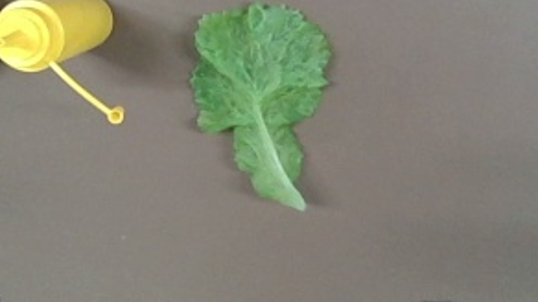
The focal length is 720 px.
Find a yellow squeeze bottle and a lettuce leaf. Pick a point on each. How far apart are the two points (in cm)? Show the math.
Yellow squeeze bottle: pixel (35, 34), depth ≈ 46.3 cm
Lettuce leaf: pixel (257, 80), depth ≈ 58.7 cm
Difference across the image ≈ 14.6 cm
Depth difference = 58.7 - 46.3 = 12.4 cm
Straight-line distance = sqrt(difference across the image^2 + depth difference^2) = sqrt(14.6^2 + 12.4^2) = 19.2 cm
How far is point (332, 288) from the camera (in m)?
0.63
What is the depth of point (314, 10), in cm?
59.6
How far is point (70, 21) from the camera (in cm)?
50.6
